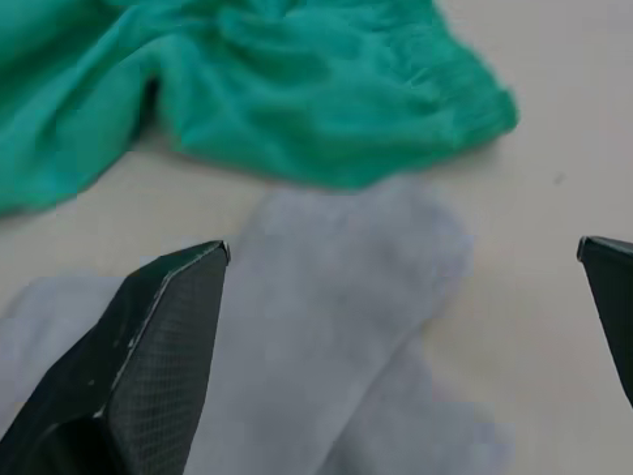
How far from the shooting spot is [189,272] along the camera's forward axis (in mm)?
83

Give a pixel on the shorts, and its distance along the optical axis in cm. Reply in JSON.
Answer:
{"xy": [193, 69], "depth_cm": 25.1}

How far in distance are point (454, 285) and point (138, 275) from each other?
129 millimetres

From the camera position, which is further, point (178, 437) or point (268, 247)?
point (268, 247)

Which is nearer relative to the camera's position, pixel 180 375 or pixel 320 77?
pixel 180 375

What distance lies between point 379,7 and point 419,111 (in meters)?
0.096

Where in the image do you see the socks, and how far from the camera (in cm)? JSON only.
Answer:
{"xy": [321, 330], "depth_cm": 17.7}

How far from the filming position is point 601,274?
0.298 feet

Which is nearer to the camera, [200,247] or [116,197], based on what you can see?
[200,247]

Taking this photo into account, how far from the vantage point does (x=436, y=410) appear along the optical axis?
0.518 feet

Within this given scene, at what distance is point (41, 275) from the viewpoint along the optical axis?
20.5 centimetres

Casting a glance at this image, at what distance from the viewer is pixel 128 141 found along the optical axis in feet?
0.827

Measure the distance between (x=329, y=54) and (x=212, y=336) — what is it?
0.190 m

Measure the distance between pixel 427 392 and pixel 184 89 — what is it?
17.7cm

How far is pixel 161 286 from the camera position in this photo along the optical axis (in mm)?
74

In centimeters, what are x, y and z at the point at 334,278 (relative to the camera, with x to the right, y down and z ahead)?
(0.7, 1.5, 19.0)

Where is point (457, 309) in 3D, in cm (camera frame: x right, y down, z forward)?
(5.0, 2.5, 17.9)

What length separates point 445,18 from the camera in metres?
0.323

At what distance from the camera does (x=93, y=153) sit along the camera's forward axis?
0.241 m
